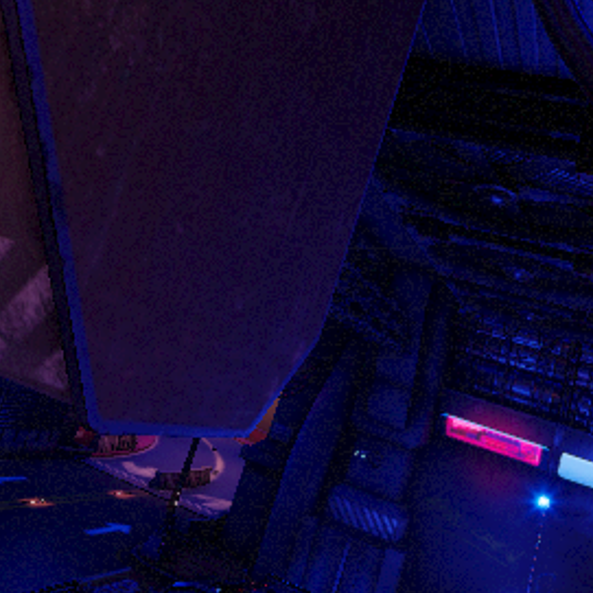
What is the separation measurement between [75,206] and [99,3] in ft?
2.59

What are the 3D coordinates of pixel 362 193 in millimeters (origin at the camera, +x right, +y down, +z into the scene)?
(550, -872, 5670)

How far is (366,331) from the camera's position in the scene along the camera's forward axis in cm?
2240

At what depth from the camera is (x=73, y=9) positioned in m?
2.43

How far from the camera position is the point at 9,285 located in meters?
3.19

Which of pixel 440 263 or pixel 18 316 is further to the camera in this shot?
pixel 440 263

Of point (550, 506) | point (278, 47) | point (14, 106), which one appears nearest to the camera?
point (14, 106)

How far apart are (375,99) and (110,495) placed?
3349 cm

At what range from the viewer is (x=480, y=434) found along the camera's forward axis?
3080cm

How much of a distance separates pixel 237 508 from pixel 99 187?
103 ft

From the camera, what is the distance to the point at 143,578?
26834mm

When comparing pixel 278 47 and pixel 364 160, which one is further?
pixel 364 160

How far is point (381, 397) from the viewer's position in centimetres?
2920

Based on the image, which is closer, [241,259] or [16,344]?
[16,344]

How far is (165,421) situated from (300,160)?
5.68 ft

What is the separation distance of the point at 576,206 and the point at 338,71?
8.79 meters

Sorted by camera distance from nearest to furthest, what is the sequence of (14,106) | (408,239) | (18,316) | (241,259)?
(14,106) < (18,316) < (241,259) < (408,239)

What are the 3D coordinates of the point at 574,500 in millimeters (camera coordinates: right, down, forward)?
(11216, 7716, 29735)

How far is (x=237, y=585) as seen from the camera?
2353 cm

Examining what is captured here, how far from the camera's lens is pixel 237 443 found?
68.1 m

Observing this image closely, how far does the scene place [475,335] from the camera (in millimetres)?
28631

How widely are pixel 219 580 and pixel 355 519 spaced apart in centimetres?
662

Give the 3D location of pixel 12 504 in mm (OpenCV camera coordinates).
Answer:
(-10615, 7327, 30072)
